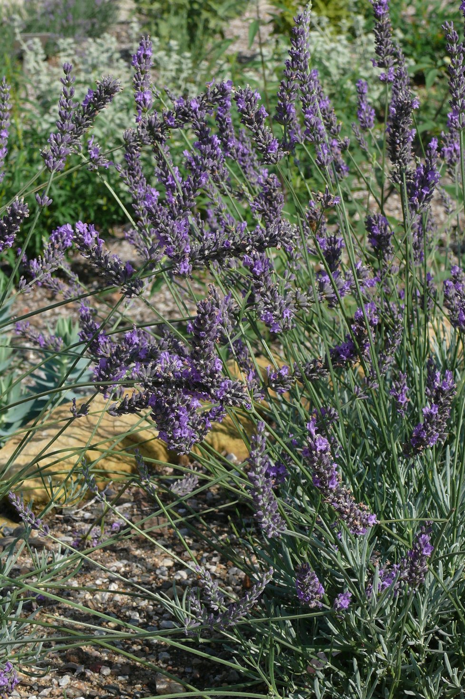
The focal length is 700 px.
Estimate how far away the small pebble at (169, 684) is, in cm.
212.3
